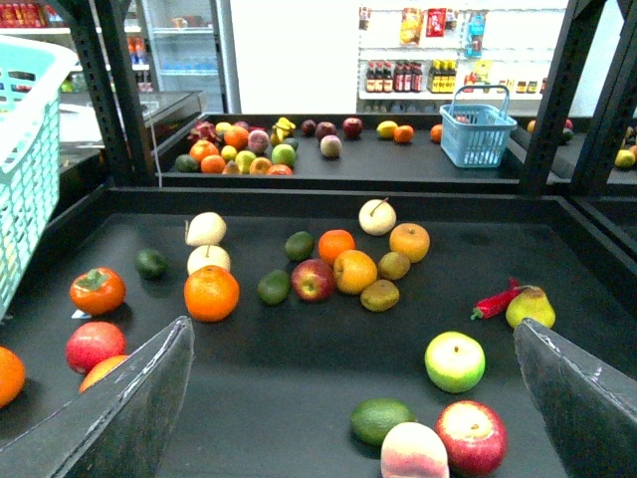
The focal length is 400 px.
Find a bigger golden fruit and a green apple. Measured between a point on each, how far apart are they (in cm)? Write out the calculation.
Bigger golden fruit: pixel (353, 271), depth ≈ 74.7 cm
Green apple: pixel (455, 361), depth ≈ 56.1 cm
Gap in the image plane ≈ 17.3 cm
Depth gap = 74.7 − 56.1 = 18.6 cm
Distance = √(gap in the image plane² + depth gap²) = √(17.3² + 18.6²) = 25.4 cm
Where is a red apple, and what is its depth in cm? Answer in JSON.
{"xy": [471, 436], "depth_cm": 45.7}
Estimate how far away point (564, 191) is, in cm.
108.3
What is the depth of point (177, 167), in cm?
131.0
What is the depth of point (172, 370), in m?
0.087
